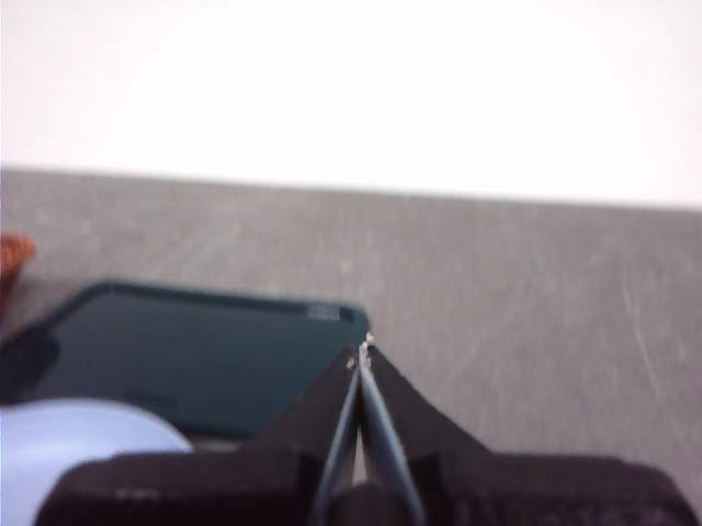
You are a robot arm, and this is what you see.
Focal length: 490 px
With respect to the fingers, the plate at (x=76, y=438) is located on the left.
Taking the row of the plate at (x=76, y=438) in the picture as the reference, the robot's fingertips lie above it.
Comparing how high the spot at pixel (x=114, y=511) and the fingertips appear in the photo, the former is lower.
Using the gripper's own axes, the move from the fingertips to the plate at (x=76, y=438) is 15.6 centimetres left, 11.7 centimetres down and 11.5 centimetres forward.
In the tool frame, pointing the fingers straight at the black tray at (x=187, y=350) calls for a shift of 13.3 centimetres left and 12.9 centimetres down.
